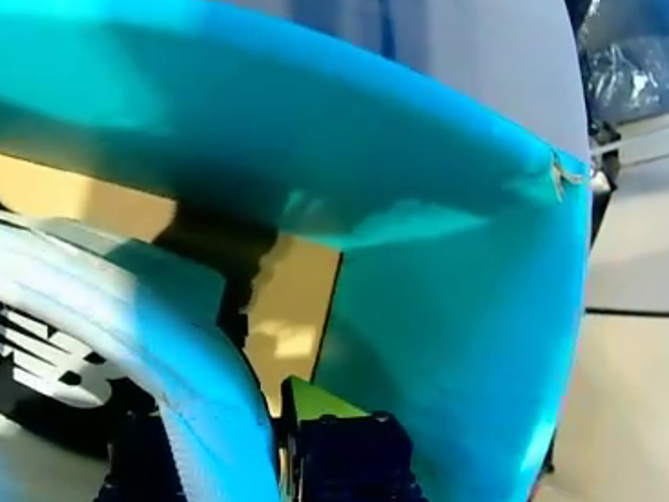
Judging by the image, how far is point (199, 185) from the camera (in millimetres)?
134

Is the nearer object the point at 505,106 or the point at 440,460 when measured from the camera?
the point at 440,460

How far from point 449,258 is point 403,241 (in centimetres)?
3.0

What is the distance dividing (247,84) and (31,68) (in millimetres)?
50

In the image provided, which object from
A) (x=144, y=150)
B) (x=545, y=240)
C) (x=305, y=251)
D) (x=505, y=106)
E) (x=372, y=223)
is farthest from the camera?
(x=505, y=106)

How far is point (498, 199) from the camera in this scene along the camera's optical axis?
8.7cm

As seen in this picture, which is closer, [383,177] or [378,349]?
[383,177]

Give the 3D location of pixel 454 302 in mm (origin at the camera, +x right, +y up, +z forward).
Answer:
(34, -14, 105)

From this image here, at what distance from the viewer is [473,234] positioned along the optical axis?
10.2 centimetres

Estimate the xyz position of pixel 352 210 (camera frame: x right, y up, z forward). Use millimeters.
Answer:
(6, 13, 127)

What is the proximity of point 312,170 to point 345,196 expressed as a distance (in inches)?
0.73

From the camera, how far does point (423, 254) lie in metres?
0.13

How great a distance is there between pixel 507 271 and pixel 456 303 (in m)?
0.02

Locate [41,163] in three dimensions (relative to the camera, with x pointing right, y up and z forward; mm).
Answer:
(-140, 42, 143)

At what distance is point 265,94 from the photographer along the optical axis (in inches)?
2.50

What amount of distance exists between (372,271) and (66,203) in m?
0.15

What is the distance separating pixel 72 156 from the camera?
124mm

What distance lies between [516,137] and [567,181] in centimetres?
1.8

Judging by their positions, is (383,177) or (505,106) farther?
(505,106)

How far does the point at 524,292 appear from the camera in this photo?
0.08 meters

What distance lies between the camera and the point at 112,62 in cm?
5.6

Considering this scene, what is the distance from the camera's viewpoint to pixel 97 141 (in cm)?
10.2

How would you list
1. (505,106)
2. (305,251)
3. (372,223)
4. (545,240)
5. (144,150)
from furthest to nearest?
(505,106), (305,251), (372,223), (144,150), (545,240)
